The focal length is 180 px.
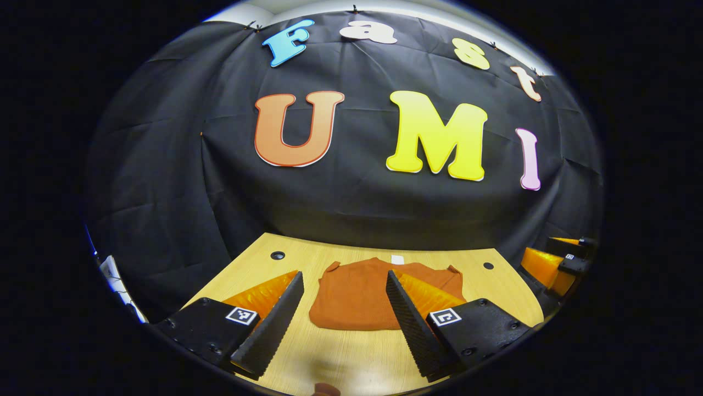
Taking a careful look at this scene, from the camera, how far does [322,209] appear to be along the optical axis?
22.35 inches

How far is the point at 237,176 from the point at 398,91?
24.91 inches

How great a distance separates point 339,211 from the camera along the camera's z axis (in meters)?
0.561

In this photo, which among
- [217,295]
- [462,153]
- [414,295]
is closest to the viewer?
[414,295]

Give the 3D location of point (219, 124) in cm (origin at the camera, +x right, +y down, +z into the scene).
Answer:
(-49.3, -33.2, 46.3)

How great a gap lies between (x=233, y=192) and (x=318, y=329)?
0.587 m

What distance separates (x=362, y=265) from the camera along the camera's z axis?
549 mm

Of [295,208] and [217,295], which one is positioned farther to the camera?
[295,208]

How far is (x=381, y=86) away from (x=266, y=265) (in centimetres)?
76.8

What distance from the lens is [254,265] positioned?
1.670ft

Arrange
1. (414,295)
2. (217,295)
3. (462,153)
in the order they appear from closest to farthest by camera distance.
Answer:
(414,295)
(217,295)
(462,153)

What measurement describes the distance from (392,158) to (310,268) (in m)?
0.477

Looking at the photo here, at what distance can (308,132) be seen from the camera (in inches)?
19.31

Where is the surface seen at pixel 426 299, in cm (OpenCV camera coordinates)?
(5.1, 7.5, 9.3)

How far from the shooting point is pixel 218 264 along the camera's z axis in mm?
580

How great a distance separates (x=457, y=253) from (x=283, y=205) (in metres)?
0.733

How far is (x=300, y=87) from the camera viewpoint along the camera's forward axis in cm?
44.7

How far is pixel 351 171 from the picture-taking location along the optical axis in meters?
0.512

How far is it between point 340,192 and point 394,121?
0.969 ft

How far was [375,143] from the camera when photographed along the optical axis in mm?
489

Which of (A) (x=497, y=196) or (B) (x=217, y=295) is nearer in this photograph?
(B) (x=217, y=295)

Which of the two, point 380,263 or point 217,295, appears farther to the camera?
point 380,263

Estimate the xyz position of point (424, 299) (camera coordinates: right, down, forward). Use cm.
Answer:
(5.0, 7.5, 9.3)
